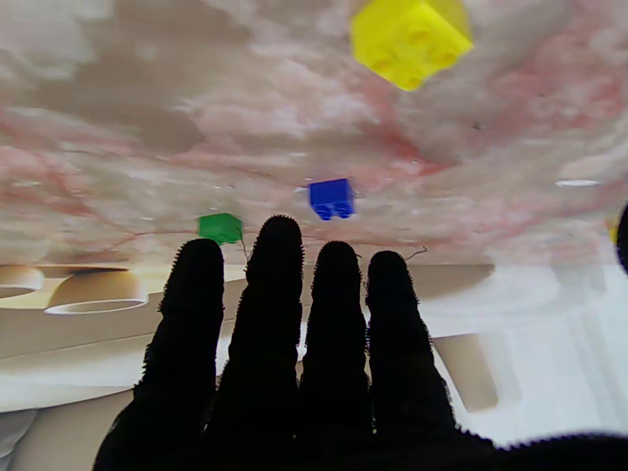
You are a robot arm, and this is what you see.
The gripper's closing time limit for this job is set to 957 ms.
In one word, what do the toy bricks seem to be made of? Plastic
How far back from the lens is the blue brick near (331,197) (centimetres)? 28.1 centimeters
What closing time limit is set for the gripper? 957 ms
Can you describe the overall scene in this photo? A black gripper with finger-like shapes reaches toward small, brightly colored toy bricks on a mottled stone-like surface. The view looks upside down, with a pale, blurry room in the background.
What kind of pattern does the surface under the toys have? Marbled, with reddish veins
